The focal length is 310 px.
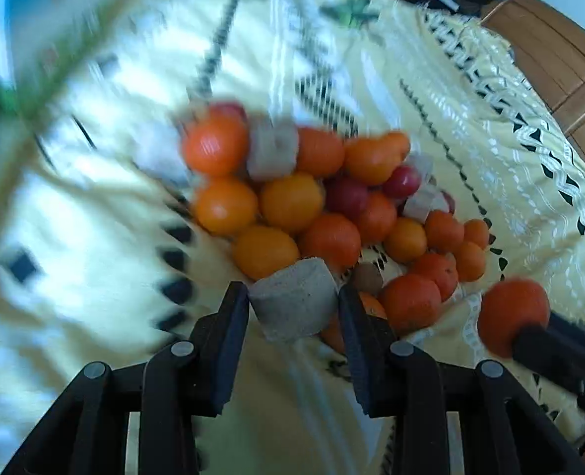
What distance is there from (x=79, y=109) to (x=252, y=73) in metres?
0.178

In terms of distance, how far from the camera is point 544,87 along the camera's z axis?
0.716 meters

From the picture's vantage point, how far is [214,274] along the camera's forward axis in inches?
6.33

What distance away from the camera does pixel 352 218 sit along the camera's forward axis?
0.201m

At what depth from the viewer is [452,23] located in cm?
74.8

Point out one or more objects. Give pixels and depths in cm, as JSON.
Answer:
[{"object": "grey-beige chunk", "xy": [295, 303], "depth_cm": 11.0}]

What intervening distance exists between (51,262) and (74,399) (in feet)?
0.330

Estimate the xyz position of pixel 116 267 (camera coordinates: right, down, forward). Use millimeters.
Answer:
(-87, 16, 133)

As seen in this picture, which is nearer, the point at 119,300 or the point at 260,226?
the point at 119,300

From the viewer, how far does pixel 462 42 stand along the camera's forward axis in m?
0.704

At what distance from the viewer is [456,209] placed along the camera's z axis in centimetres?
29.4

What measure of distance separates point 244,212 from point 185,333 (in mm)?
75

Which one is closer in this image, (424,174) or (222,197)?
(222,197)

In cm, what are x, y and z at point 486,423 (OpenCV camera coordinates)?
(4.3, 4.4, 4.9)

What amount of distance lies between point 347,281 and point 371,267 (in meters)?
0.019

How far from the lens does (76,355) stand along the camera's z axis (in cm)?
10.7

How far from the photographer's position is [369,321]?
9.2 cm

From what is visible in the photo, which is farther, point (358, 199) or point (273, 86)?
point (273, 86)
